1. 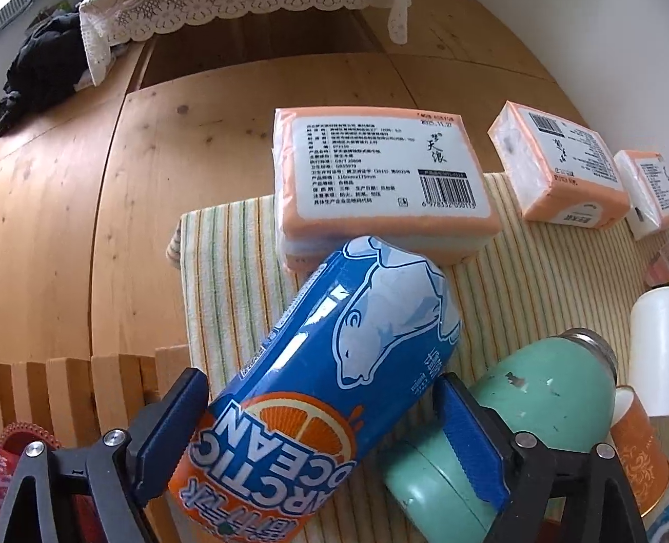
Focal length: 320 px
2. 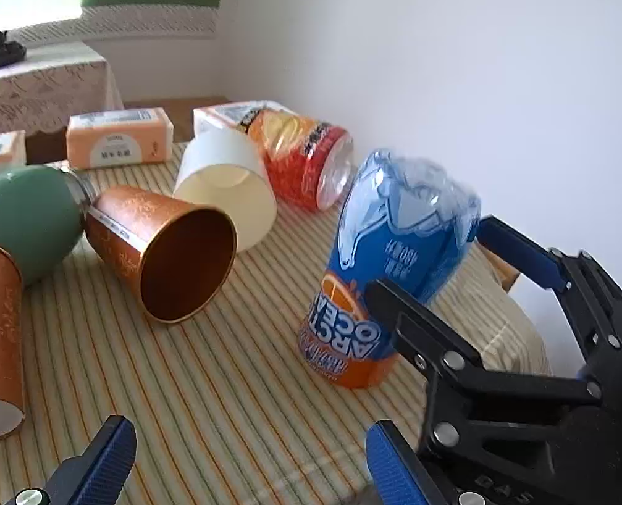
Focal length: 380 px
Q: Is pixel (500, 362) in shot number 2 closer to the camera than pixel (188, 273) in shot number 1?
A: No
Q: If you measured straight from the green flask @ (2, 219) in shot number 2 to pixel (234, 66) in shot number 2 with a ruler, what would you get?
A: About 173.7cm
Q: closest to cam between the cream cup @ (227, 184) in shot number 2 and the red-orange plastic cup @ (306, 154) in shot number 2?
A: The cream cup
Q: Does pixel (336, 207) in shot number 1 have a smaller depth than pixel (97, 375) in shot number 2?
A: Yes
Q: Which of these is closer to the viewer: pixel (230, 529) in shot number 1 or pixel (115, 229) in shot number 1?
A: Pixel (230, 529) in shot number 1
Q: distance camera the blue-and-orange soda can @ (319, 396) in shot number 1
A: About 9.2cm
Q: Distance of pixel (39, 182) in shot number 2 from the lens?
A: About 18.9cm
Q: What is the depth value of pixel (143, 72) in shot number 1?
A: About 64.5cm
